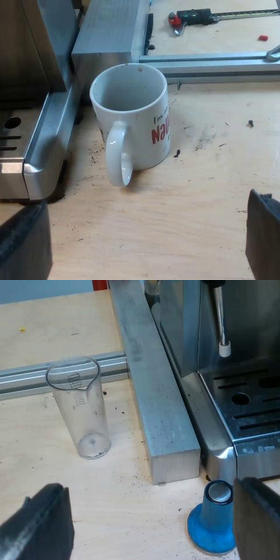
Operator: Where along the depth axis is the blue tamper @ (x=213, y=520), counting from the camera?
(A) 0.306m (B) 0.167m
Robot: A
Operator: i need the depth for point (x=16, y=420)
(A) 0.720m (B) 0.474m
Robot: B
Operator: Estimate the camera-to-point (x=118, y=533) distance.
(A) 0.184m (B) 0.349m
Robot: B
